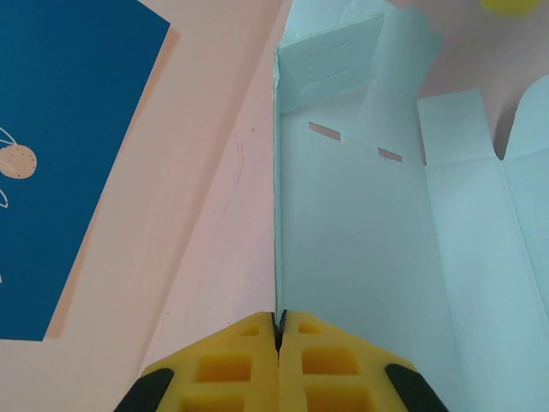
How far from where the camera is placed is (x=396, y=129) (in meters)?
0.194

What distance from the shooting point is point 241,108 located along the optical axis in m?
0.482

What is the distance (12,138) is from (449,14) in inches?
17.01

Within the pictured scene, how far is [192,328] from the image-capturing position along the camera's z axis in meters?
0.395

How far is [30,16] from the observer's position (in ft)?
1.142

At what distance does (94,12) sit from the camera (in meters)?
0.380

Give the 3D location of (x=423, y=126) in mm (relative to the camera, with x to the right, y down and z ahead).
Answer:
(90, -48, 203)

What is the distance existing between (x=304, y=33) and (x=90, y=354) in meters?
0.451

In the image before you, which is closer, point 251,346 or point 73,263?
point 251,346

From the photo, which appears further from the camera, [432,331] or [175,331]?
[175,331]

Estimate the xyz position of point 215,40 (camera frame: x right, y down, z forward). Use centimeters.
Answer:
(-8.2, -22.8, 46.5)

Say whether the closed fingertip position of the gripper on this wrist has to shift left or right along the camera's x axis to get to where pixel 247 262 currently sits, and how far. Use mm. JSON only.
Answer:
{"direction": "left", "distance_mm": 31}

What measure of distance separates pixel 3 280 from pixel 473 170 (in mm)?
454

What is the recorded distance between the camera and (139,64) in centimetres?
41.5

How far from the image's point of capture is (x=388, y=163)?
0.183 meters

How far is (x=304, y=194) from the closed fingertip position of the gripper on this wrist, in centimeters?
7.0

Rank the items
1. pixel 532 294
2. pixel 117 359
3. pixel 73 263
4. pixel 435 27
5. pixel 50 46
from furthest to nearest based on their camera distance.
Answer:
pixel 117 359
pixel 73 263
pixel 50 46
pixel 435 27
pixel 532 294

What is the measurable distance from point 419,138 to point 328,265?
10.8 cm

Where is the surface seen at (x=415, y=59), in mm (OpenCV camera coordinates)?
(82, -85, 196)

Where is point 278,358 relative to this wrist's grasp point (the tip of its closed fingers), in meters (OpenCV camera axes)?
(-0.001, -0.005, -0.027)

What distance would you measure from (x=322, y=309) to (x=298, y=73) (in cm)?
11.2

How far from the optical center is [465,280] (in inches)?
6.81

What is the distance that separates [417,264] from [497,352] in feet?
0.174

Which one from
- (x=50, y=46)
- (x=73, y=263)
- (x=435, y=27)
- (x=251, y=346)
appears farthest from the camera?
(x=73, y=263)

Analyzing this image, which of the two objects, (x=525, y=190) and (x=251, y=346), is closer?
(x=251, y=346)

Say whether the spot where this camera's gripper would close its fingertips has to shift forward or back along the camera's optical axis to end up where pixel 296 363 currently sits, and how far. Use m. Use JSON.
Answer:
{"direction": "back", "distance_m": 0.029}

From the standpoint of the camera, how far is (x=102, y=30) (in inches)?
15.23
